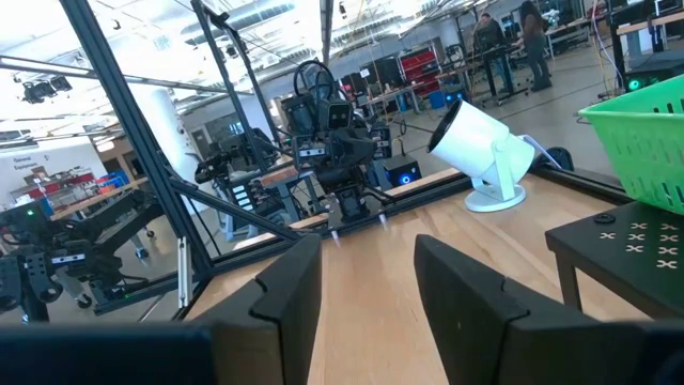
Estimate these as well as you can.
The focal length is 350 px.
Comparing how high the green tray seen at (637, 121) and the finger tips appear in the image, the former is higher.
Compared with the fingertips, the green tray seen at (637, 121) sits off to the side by 0.13 metres to the right.
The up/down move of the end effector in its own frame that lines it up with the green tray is 0.03 metres up.
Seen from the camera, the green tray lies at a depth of 0.17 metres.
